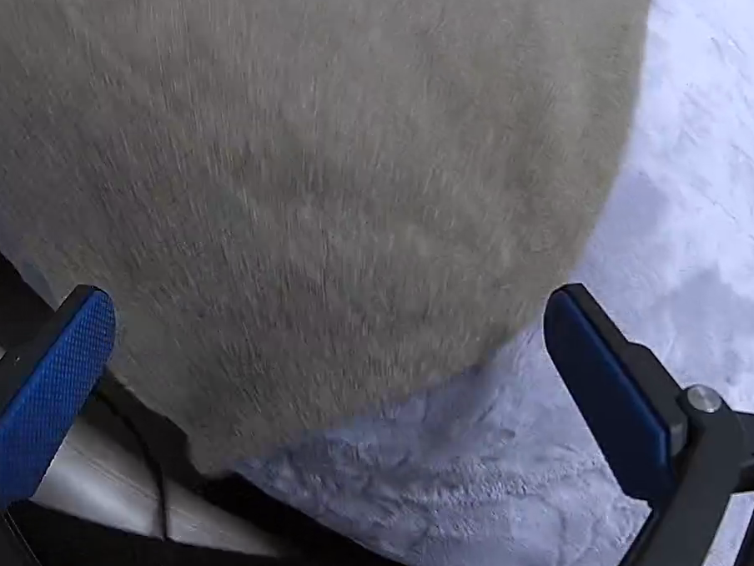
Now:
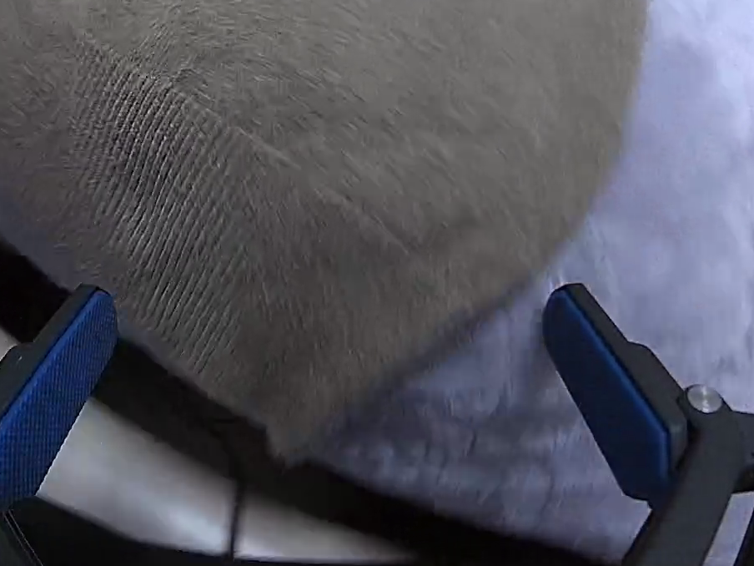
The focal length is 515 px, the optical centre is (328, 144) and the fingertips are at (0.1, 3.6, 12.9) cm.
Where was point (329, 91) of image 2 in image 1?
[323, 157]
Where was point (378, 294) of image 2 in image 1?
[329, 361]
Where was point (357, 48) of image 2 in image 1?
[356, 113]
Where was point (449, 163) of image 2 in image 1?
[421, 258]
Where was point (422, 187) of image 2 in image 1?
[391, 276]
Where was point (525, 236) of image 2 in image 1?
[469, 338]
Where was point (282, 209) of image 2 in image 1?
[255, 266]
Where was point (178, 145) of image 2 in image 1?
[159, 170]
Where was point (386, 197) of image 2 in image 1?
[357, 279]
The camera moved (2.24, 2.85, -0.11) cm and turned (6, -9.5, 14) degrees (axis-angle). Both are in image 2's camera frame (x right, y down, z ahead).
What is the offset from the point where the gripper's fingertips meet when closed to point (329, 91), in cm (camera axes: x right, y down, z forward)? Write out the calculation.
Match in image 1: (323, 157)
Lens distortion: small
Without the rotation = (323, 157) rotated by (-6, 9.5, -14) degrees = (419, 202)
Shift in y = 202 - 91 = 111 px
Pixels from centre = 202 - 144 = 58 px
Depth = (focal length · move down - pixels from centre · move ahead) / shift = (515 · 2.85 - 58 · (-0.11)) / 111 = (1467.75 - (-6.38)) / 111 = 1474.13 / 111 = 13.3 cm
Right of the camera = (x - centre x) · depth / focal length = (329 - 328) · 13.3 / 515 = 0.0 cm
Down from the camera = (y - centre y) · depth / focal length = (91 - 144) · 13.3 / 515 = -1.4 cm
From the fingertips = (right, down, depth) - fingertips = (0.0, -1.4, 13.3) - (0.1, 3.6, 12.9) = (-0.1, -5.0, 0.4) cm
Between the fingers? no
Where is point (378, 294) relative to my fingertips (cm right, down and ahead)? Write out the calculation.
Match in image 1: (329, 361)
Lens distortion: too large to triangulate
Depth ≈ 11.5 cm
Right of the camera ≈ 1.2 cm
Down from the camera ≈ 3.5 cm
From the fingertips = (right, down, depth) - fingertips = (1.2, 3.5, 11.5) - (0.1, 3.6, 12.9) = (1.1, -0.1, -1.4) cm
Between the fingers? yes
